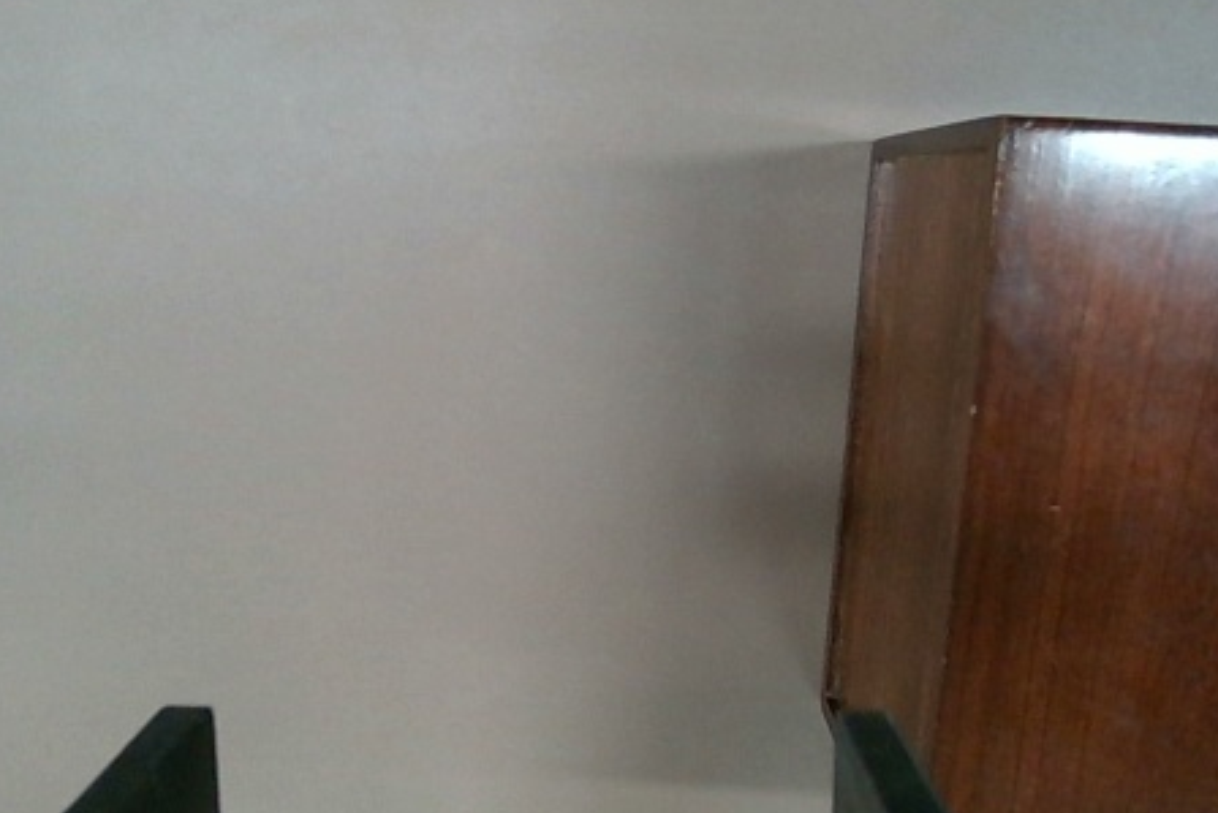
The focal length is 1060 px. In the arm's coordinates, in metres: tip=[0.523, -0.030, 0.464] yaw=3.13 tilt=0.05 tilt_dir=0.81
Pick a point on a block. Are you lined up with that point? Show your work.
Block: at (1145, 553)
Going straight down, the gripper lands at: (601, 373)
Offset right in the image: about 0.223 m
Offset up in the image: about -0.048 m
Image right, in the arm's axes = (cos(yaw), sin(yaw)) = (cos(3.13), sin(3.13)) = (-1.000, 0.012)
Image up, in the arm's axes = (-sin(yaw), cos(yaw)) = (-0.012, -1.000)
Move = offset right * image right + offset up * image up = 0.223 * (-1.000, 0.012) + (-0.048) * (-0.012, -1.000) = (-0.222, 0.051) m
Goal = tip + move = (0.523, -0.030) + (-0.222, 0.051) = (0.301, 0.021) m
Length of the move = sqrt((-0.222)^2 + 0.051^2) = 0.228 m
Lined up (within 0.02 m)? 0.228 >= 0.02, so no
